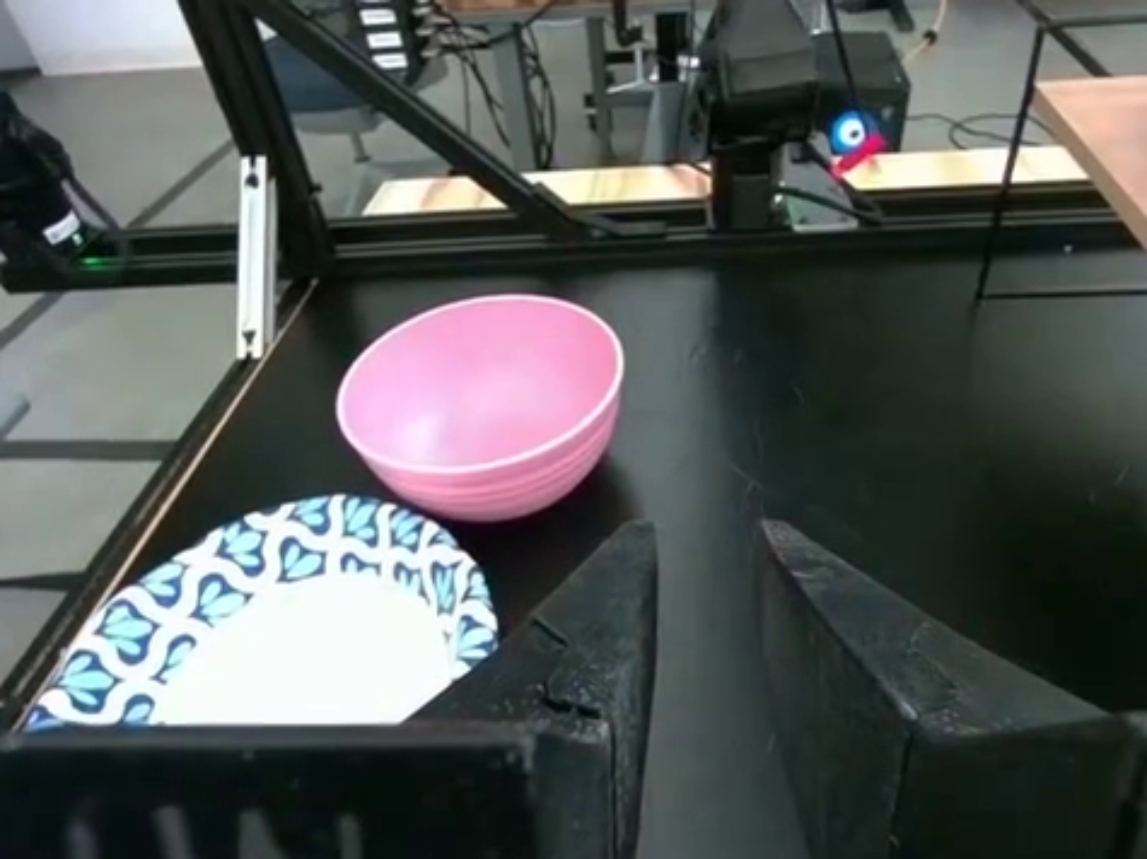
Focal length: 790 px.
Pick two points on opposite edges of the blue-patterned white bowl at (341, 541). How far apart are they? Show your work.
True size ≈ 17.5 cm
Opposite edges: (84, 629), (484, 581)
Size in the image = √((484 − 84)² + (629 − 581)²) = 403 px
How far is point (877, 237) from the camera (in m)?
0.608
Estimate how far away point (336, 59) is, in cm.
54.7
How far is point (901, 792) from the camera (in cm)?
6.2
